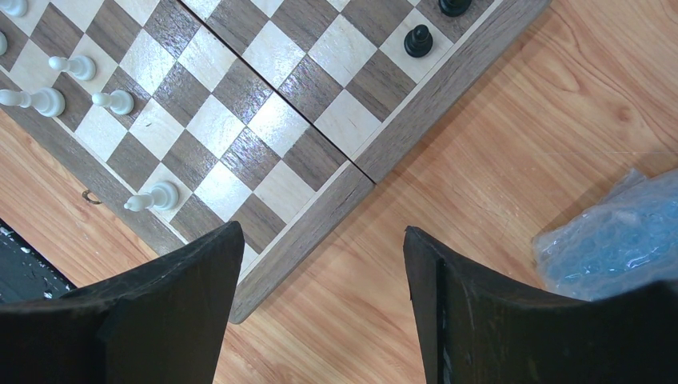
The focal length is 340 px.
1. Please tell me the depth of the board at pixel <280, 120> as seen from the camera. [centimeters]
Around 21.3 cm.
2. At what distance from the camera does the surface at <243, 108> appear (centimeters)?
Around 21.6 cm.
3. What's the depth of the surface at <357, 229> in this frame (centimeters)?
Around 24.3 cm.
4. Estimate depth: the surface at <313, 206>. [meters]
Around 0.218 m.
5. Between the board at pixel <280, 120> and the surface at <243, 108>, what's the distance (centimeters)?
Around 2.5 cm.
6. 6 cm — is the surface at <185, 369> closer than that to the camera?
No.
